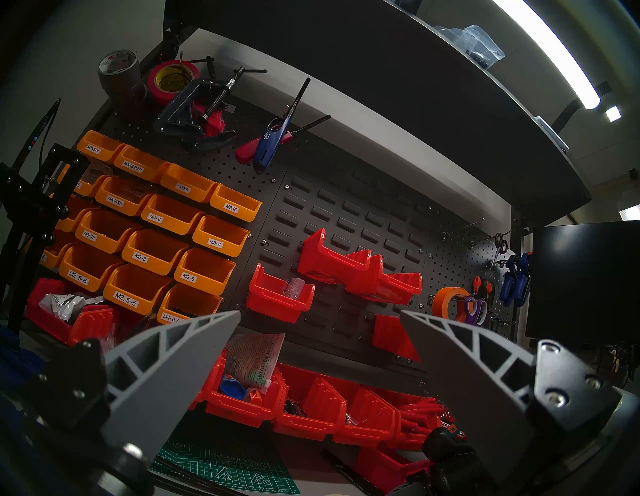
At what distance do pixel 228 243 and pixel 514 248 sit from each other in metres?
1.06

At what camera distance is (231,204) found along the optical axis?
46.3 cm

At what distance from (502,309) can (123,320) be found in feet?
3.52

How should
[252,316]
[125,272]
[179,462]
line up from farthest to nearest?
1. [252,316]
2. [125,272]
3. [179,462]

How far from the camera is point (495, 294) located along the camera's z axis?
77.9 centimetres

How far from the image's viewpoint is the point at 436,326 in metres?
0.09

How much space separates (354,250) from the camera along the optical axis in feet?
2.05

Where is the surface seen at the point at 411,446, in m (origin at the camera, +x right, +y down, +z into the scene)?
(0.167, 0.359, 0.386)

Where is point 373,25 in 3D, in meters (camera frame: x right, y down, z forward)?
(0.127, -0.519, 0.482)

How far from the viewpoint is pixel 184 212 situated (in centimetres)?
46.6

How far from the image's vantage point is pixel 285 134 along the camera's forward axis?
0.53 metres

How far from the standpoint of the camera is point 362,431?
36.1cm

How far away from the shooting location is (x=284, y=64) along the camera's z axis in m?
0.80

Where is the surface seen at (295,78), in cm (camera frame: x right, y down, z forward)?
(-8.3, -60.5, 80.4)

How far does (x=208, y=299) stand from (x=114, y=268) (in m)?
0.18

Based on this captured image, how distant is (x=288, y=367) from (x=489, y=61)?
2.752 ft

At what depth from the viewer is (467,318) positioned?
0.58 meters

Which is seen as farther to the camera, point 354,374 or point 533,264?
point 533,264

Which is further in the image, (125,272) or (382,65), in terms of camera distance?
(382,65)

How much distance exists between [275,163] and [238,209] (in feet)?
0.64

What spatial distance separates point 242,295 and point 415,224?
519mm

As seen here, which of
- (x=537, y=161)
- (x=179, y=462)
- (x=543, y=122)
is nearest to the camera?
(x=179, y=462)
